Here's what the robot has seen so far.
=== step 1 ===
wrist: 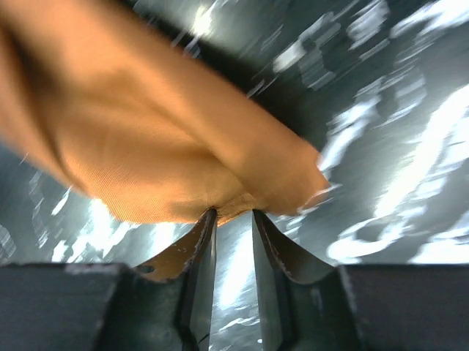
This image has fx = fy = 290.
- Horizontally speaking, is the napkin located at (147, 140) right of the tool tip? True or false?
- False.
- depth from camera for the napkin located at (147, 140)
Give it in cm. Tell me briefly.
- I'd estimate 12.4 centimeters.
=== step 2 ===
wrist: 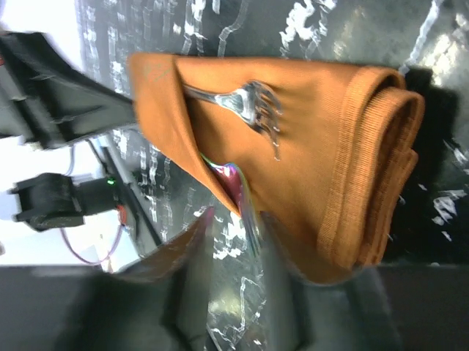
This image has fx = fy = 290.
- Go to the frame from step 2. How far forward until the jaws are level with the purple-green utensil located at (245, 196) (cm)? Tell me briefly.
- 1.9 centimeters along the approach axis.
